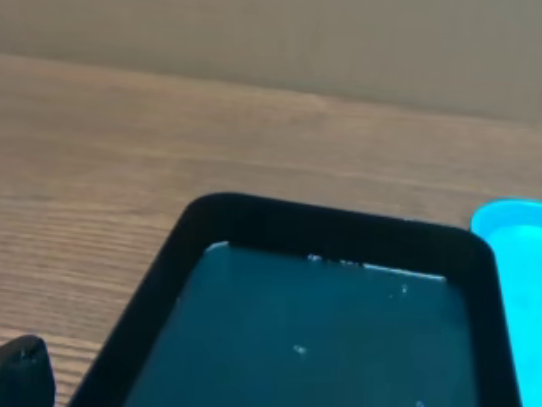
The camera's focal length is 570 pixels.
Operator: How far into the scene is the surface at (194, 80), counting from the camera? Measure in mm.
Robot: ~629mm
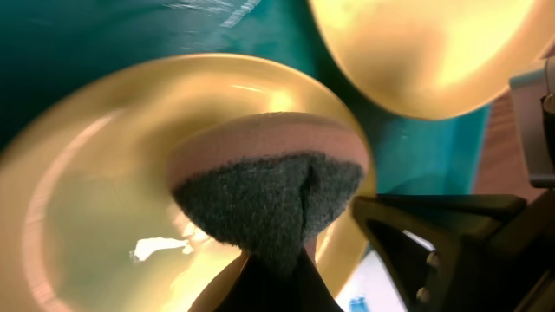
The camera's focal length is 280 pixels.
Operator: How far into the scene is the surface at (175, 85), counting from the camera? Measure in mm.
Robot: ~123mm
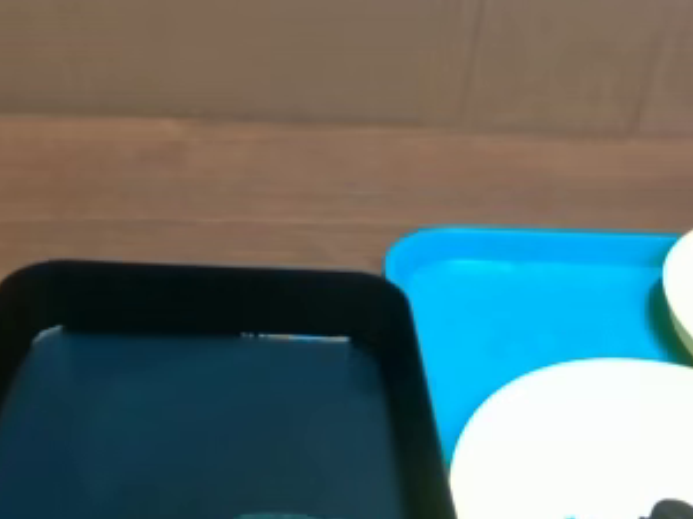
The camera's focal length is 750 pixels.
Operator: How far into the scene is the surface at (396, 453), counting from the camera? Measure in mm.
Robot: ~315mm
